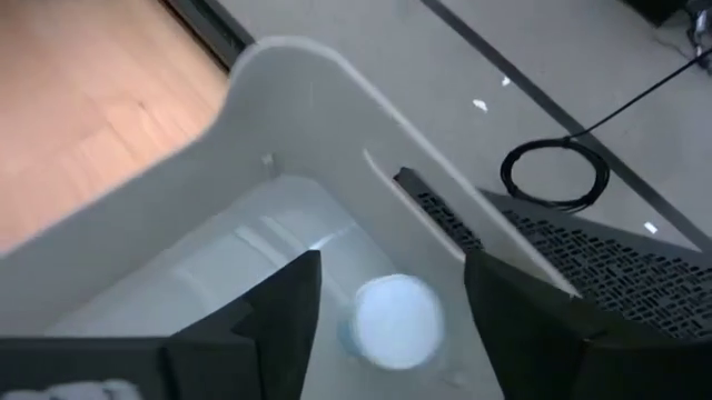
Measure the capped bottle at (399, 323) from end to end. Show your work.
Real size ≈ 2.9 cm
Opposite edges: (352, 300), (441, 344)
Apparent size = sqrt((441 - 352)^2 + (344 - 300)^2) = 99 px
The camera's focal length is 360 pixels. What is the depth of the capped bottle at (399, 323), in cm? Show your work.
Depth = focal length * real size / apparent size = 360 * 2.9 / 99 = 10.5 cm
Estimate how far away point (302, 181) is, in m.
0.181
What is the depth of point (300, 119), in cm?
13.3
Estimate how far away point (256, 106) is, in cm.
12.4
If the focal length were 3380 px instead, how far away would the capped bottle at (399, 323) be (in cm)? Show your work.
Depth = focal length * real size / apparent size = 3380 * 2.9 / 99 = 99.0 cm
